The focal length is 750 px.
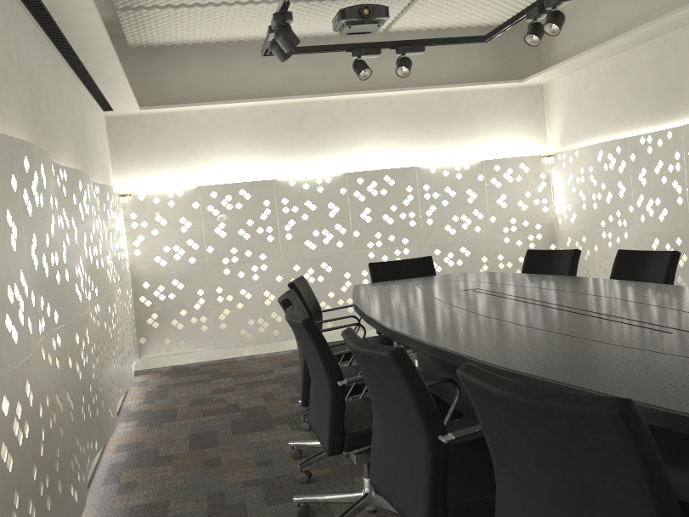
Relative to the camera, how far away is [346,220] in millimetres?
6156

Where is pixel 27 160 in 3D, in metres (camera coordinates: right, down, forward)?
(-1.03, -0.32, 2.43)

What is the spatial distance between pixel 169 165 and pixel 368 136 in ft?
5.43

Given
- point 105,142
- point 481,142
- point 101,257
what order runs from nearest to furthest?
1. point 101,257
2. point 105,142
3. point 481,142

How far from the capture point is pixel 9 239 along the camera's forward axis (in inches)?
83.8

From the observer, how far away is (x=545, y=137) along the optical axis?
663 cm

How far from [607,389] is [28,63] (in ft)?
8.31

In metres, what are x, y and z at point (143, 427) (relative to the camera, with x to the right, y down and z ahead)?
(-1.13, 0.94, 4.21)

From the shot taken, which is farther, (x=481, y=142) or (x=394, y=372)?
(x=481, y=142)

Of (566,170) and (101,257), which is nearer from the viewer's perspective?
(101,257)

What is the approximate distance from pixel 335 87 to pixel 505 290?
132 inches

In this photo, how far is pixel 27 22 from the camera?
10.1ft

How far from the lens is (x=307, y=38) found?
6.18 meters

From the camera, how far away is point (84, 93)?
15.4ft

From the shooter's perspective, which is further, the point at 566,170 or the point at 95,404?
the point at 566,170

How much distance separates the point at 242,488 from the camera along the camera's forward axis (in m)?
3.08

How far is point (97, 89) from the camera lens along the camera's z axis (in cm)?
476

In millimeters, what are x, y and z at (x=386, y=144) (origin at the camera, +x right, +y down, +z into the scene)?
(350, -957, 6345)

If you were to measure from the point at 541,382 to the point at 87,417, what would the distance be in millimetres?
2165

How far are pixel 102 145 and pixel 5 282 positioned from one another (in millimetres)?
3615

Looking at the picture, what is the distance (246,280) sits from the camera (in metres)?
6.02

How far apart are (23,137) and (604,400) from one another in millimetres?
2343

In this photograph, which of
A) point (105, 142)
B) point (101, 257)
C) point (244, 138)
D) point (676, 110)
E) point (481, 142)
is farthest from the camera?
point (481, 142)
